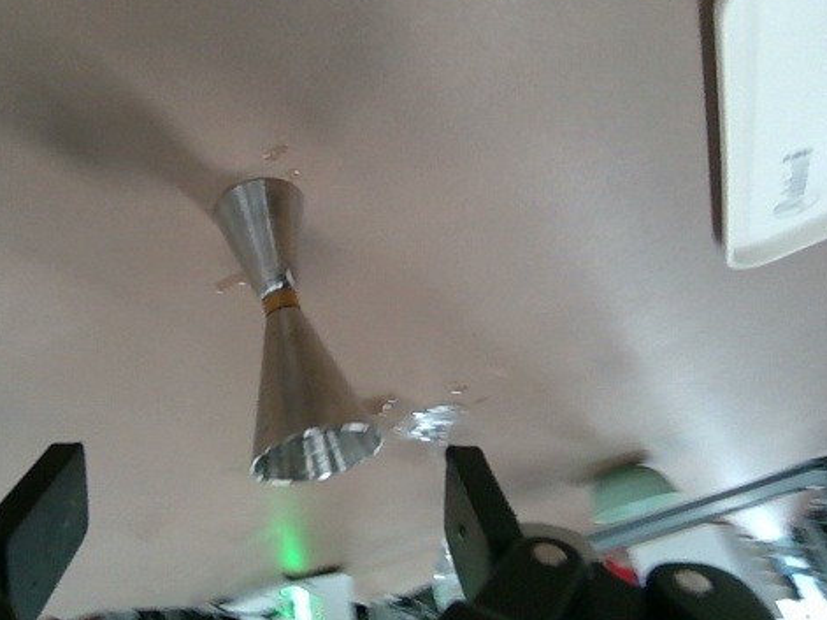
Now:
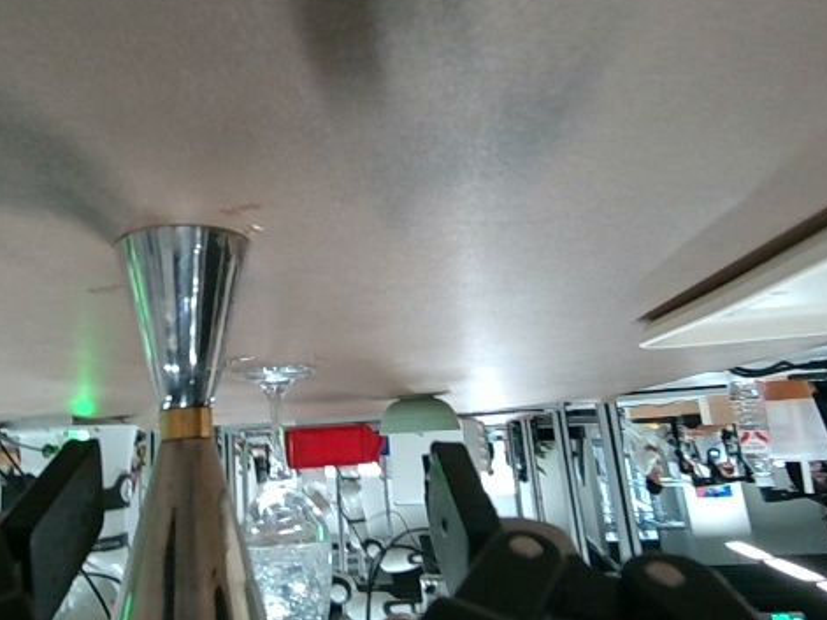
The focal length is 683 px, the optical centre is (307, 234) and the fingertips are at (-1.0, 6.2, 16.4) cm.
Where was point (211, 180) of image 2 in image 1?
[244, 123]
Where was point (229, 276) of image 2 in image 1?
[290, 210]
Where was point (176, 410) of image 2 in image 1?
[271, 293]
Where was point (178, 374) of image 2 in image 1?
[269, 277]
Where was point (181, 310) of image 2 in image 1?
[260, 233]
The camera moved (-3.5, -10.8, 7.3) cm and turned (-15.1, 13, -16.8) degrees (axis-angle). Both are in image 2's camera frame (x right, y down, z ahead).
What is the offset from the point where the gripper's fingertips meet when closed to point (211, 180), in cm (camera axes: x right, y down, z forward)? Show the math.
Match in image 1: (244, 123)
Lens distortion: small
Corrected for the turn = (244, 123) rotated by (15.1, -13, 16.8) degrees = (139, -123)
Shift in y = -123 - 180 = -303 px
Pixels from centre = -123 - 234 = -357 px
Depth = (focal length × move down - pixels from centre × move ahead) / shift = (683 × (-10.8) - (-357) × 7.3) / (-303) = (-7376.4 - (-2606.1)) / (-303) = -4770.3 / (-303) = 15.7 cm
Right of the camera = (x - centre x) × depth / focal length = (211 - 307) × 15.7 / 683 = -2.2 cm
Down from the camera = (y - centre y) × depth / focal length = (180 - 234) × 15.7 / 683 = -1.2 cm
Offset = (right, down, depth) - fingertips = (-2.2, -1.2, 15.7) - (-1.0, 6.2, 16.4) = (-1.2, -7.4, -0.7) cm
Is that point where the fingertips would close? no
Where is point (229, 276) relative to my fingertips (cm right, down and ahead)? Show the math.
Match in image 1: (290, 210)
Lens distortion: small
Corrected for the turn = (290, 210) rotated by (15.1, -13, 16.8) degrees = (164, -6)
Shift in y = -6 - 276 = -282 px
Pixels from centre = -6 - 234 = -240 px
Depth = (focal length × move down - pixels from centre × move ahead) / shift = (683 × (-10.8) - (-240) × 7.3) / (-282) = (-7376.4 - (-1752)) / (-282) = -5624.4 / (-282) = 19.9 cm
Right of the camera = (x - centre x) × depth / focal length = (229 - 307) × 19.9 / 683 = -2.3 cm
Down from the camera = (y - centre y) × depth / focal length = (276 - 234) × 19.9 / 683 = 1.2 cm
Offset = (right, down, depth) - fingertips = (-2.3, 1.2, 19.9) - (-1.0, 6.2, 16.4) = (-1.3, -5.0, 3.5) cm
Is that point where the fingertips would close? no
